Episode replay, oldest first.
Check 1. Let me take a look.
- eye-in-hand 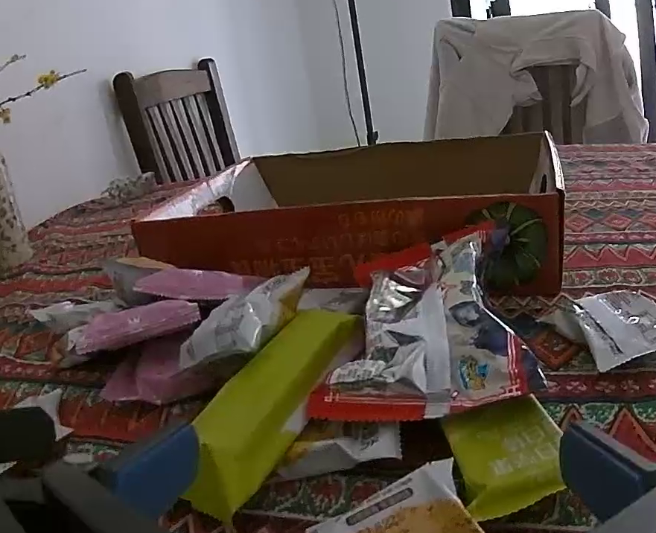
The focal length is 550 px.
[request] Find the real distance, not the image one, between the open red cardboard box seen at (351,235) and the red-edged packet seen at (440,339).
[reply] roughly 15.5 cm
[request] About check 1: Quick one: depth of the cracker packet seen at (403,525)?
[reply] roughly 17.1 cm
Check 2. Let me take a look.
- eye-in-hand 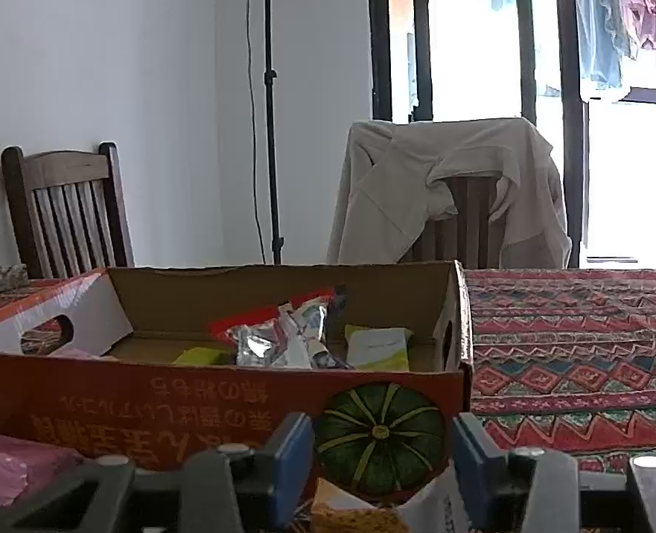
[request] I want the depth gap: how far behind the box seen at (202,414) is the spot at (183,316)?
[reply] roughly 24.6 cm
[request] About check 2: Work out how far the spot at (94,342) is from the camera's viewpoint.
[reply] roughly 45.8 cm
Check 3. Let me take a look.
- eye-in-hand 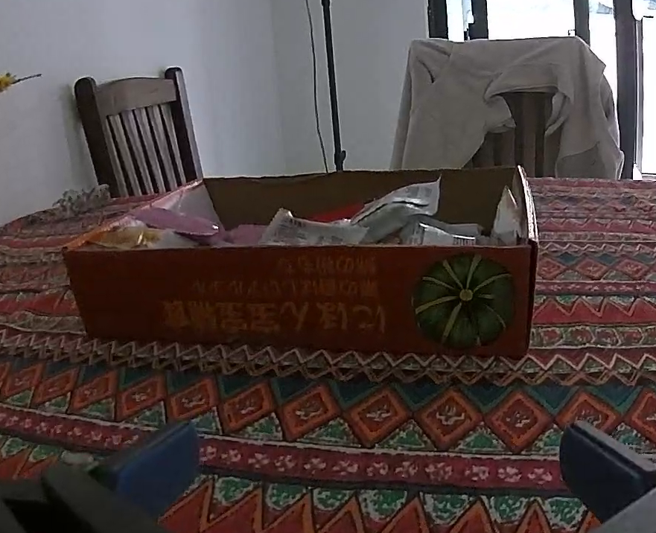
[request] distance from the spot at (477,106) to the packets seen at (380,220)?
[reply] roughly 99.8 cm
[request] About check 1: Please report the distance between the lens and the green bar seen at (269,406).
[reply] roughly 22.6 cm
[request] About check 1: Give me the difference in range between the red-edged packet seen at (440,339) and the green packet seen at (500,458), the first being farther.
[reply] roughly 3.9 cm
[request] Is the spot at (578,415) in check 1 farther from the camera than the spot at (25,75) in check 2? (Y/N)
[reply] N
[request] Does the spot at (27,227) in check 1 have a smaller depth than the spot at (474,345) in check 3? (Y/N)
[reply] N
